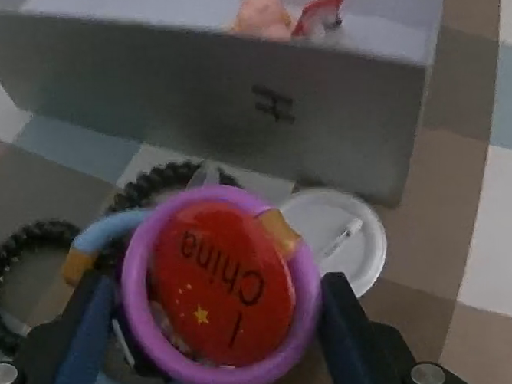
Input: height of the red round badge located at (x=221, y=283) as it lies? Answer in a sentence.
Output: It stands 40 mm high.
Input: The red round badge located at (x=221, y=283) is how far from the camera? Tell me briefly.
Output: Somewhere near 111 mm.
